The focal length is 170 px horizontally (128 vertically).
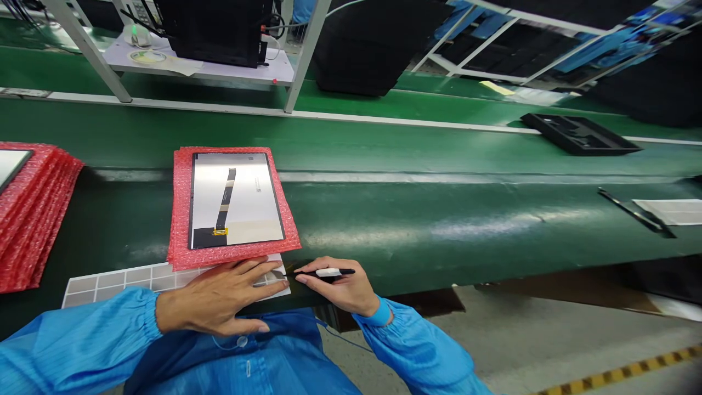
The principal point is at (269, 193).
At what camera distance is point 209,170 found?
1.096 ft

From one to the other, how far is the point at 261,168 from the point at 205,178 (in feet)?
0.368

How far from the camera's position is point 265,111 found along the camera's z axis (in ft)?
1.829

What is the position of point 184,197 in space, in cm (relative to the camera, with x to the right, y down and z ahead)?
(-14.8, 1.0, 30.1)

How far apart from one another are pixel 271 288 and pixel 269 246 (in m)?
0.081

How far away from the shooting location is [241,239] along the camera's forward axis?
0.272m

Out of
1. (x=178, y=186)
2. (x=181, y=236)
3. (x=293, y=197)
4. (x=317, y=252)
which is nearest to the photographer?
(x=181, y=236)

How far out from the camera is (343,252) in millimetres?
347

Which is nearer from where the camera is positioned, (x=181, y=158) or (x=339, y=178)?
(x=181, y=158)

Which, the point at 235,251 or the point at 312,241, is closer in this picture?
the point at 235,251

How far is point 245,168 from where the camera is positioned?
1.146 feet

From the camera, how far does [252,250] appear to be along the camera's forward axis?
27.5 cm

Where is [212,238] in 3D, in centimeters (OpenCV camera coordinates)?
(-8.9, 9.4, 27.2)

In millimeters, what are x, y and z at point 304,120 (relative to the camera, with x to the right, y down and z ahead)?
(113, -316, 567)

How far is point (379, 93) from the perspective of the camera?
706 millimetres

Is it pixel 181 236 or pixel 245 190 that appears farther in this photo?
pixel 245 190

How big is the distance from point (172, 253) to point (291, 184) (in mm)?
289

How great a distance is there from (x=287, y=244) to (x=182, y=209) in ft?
0.633

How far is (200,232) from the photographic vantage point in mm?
274

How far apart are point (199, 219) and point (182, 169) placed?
134 millimetres

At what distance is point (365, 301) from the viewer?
0.245 m

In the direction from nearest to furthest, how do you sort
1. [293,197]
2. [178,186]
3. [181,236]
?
[181,236]
[178,186]
[293,197]

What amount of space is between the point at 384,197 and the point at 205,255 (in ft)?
1.413
